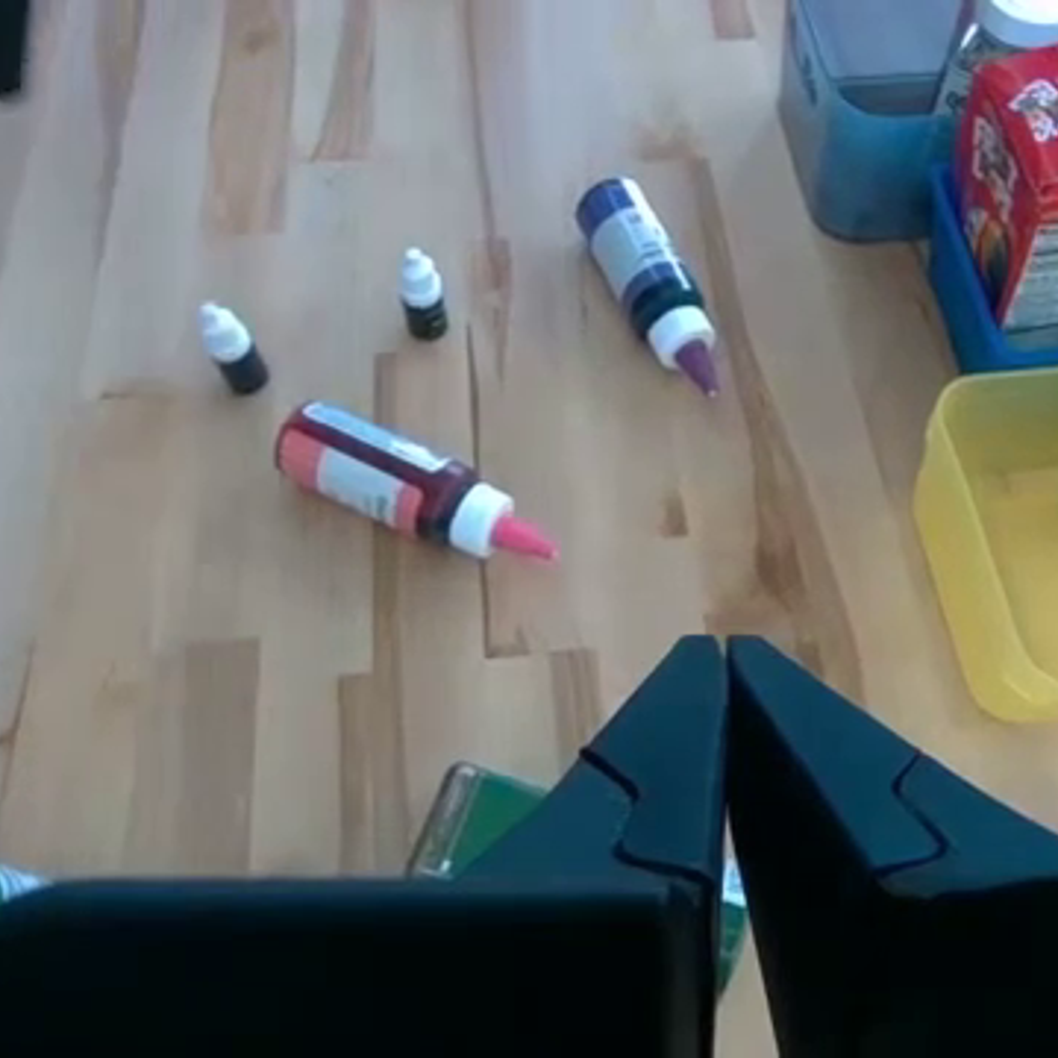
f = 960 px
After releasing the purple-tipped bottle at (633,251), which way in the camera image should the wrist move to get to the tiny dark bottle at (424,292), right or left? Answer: left
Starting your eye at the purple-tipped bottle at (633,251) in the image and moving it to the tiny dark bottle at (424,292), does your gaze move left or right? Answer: left
